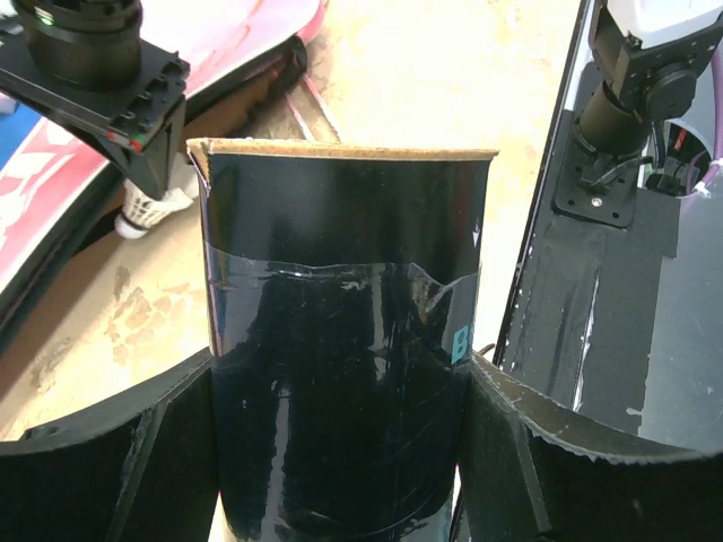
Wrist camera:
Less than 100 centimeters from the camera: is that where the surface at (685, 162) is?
Yes.
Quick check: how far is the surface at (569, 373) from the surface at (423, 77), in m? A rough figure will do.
0.34 meters.
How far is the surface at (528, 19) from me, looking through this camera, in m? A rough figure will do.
0.52 meters.
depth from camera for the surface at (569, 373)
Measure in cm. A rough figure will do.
35 centimeters.
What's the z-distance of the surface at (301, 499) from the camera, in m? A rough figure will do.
0.09 meters.
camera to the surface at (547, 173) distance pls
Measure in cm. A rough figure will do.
43 centimeters.
